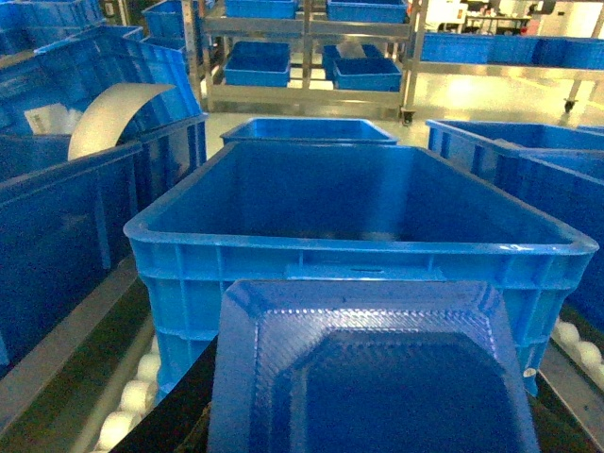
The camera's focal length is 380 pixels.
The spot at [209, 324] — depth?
263mm
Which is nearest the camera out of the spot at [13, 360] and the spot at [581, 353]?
The spot at [13, 360]
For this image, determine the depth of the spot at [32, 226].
366mm
